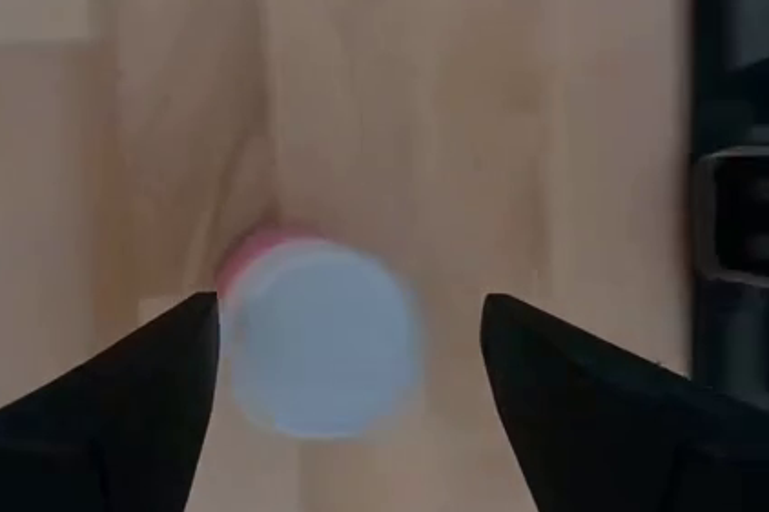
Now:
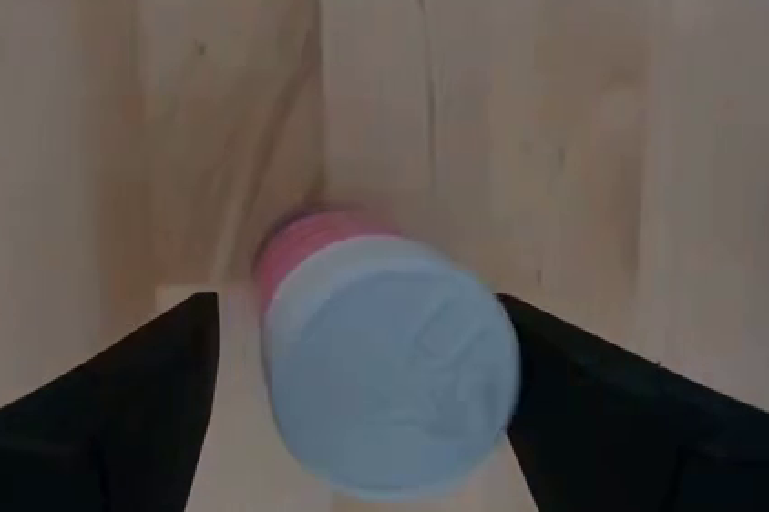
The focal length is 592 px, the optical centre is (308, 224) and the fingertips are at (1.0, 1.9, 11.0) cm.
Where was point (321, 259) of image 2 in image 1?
[278, 268]
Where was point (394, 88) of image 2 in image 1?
[332, 124]
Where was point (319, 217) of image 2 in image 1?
[273, 232]
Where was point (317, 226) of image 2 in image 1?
[272, 241]
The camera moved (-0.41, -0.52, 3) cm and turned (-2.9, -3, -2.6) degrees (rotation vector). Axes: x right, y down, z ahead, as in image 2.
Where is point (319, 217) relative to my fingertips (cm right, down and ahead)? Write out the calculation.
Same point in image 1: (273, 232)
Lens distortion: small
Corrected for the turn = (273, 232) rotated by (2.9, 3, 2.6) degrees = (304, 201)
Parallax in y = 201 − 217 = -16 px
Pixels from centre = 201 − 224 = -23 px
Depth = (focal length × move down − pixels from centre × move ahead) ÷ parallax = (592 × (-0.52) − (-23) × 3) ÷ (-16) = (-307.84 − (-69)) ÷ (-16) = -238.84 ÷ (-16) = 14.9 cm
Right of the camera = (x − centre x) × depth ÷ focal length = (319 − 308) × 14.9 ÷ 592 = 0.3 cm
Down from the camera = (y − centre y) × depth ÷ focal length = (217 − 224) × 14.9 ÷ 592 = -0.2 cm
From the fingertips = (right, down, depth) − fingertips = (0.3, -0.2, 14.9) − (1.0, 1.9, 11.0) = (-0.7, -2.1, 3.9) cm
Is that point where the fingertips would close? no
